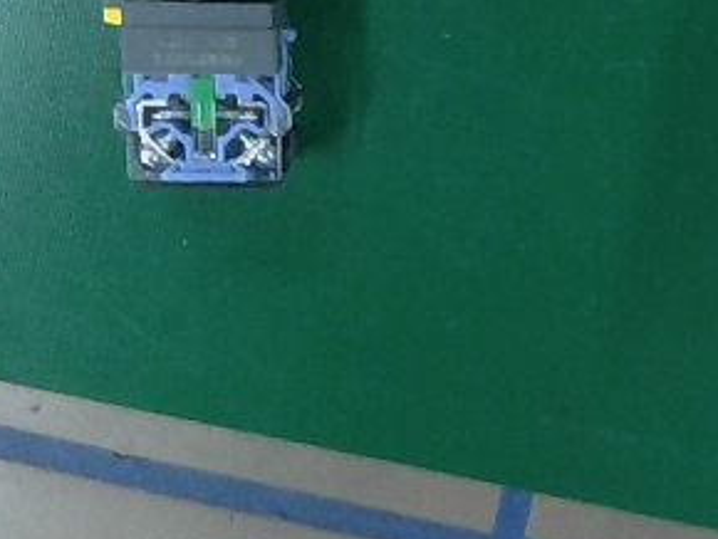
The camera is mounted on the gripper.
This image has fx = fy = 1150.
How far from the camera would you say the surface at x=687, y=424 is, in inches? 10.9 inches
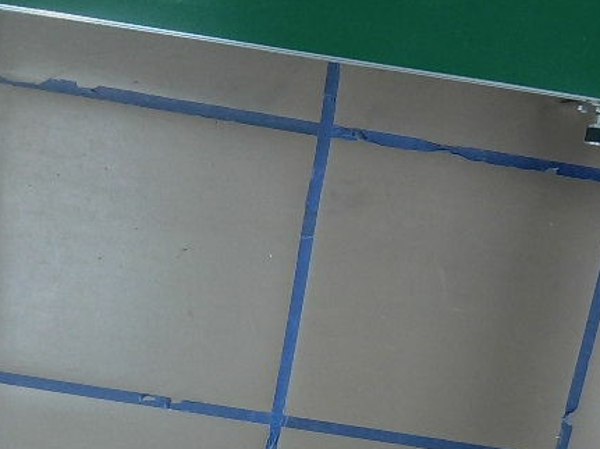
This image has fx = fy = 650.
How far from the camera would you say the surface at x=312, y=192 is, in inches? 19.9 inches
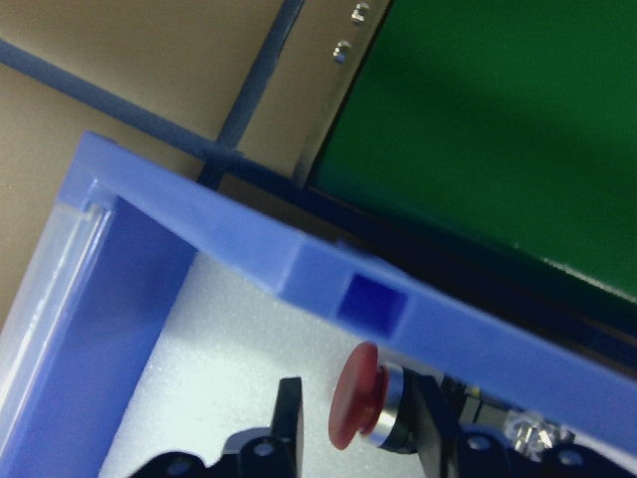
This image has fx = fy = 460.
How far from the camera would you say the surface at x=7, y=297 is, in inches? 8.7 inches
